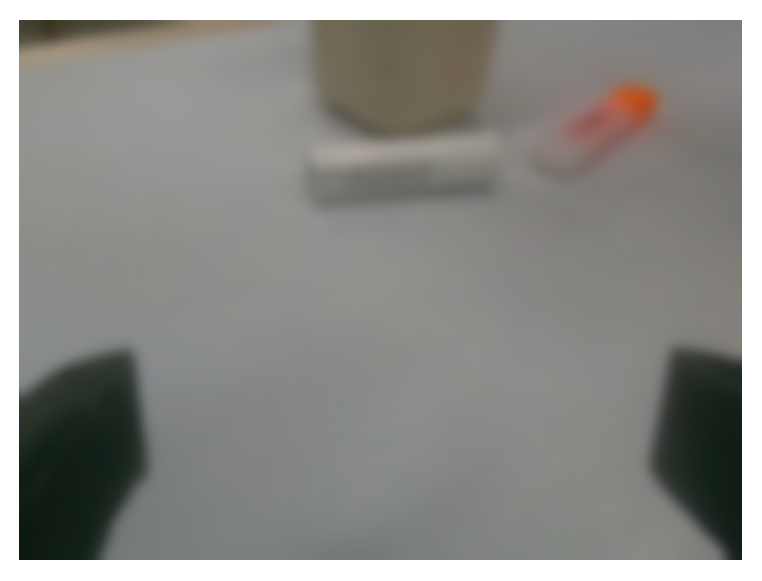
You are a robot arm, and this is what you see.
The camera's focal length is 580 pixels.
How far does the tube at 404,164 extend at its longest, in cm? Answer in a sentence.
I'd put the tube at 404,164 at 8.9 centimeters.

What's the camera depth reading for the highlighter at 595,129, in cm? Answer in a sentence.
I'd estimate 30.1 centimeters.

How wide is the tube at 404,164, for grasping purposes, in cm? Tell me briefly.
Roughly 2.3 centimeters.

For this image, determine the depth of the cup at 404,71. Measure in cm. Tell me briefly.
Maybe 28.0 centimeters.

